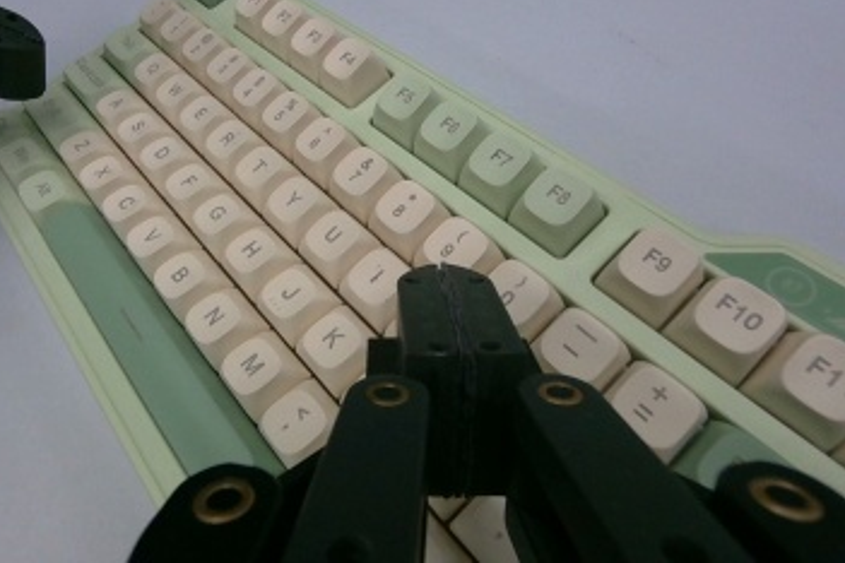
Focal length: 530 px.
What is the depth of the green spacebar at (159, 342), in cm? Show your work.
Real size ≈ 1.8 cm
Edges: (123, 368), (182, 327)
Size in pixels = sqrt((182 - 123)^2 + (368 - 327)^2) = 72 px
Depth = focal length * real size / size in pixels = 530 * 1.8 / 72 = 13.2 cm
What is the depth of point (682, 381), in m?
0.112
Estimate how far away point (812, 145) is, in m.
0.172
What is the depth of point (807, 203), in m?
0.161
